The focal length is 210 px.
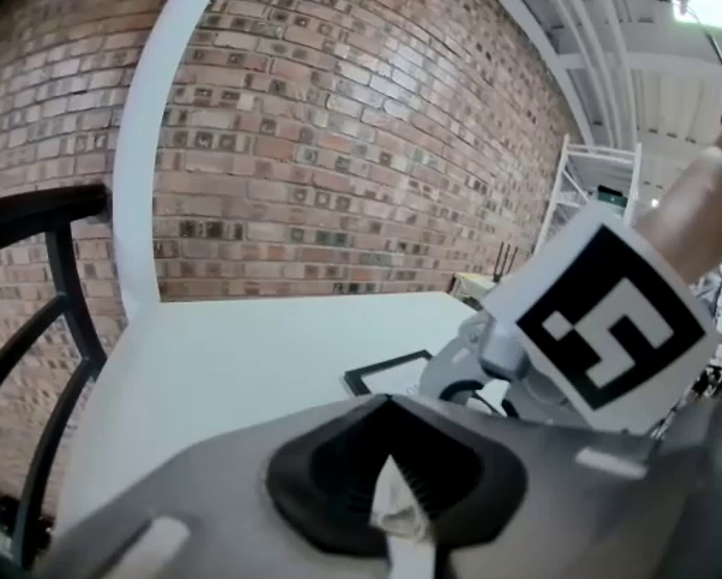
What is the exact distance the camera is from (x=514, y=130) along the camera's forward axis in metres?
0.818

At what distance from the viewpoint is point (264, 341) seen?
1.005ft

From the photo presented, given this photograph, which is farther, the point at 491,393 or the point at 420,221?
the point at 420,221

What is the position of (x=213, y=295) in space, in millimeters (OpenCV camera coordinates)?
(-443, 18, 577)

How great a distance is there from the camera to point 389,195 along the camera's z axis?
0.703 m

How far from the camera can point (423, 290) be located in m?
0.979

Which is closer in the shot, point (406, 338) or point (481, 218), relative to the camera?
point (406, 338)

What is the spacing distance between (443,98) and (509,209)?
0.757m

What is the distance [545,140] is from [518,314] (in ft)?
5.911

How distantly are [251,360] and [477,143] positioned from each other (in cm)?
111.5

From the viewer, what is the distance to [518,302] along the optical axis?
6.9cm

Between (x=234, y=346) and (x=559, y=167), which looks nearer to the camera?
(x=234, y=346)

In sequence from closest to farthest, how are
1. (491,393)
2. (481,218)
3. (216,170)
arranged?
(491,393) < (216,170) < (481,218)

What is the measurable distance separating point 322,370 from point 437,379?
180 millimetres

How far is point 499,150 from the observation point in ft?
2.724

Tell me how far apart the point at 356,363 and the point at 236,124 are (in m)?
0.627

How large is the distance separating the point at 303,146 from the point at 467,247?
34.26 inches

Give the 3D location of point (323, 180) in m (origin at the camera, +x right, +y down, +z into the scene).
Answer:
(-0.114, -0.324, 0.589)

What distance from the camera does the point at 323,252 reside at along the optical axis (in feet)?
2.242

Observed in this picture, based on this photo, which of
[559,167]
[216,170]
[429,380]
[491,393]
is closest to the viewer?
[429,380]

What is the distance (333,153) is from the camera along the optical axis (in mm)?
567

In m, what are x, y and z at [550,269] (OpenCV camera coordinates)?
(0.066, -0.007, 0.058)

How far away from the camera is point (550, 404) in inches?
3.01
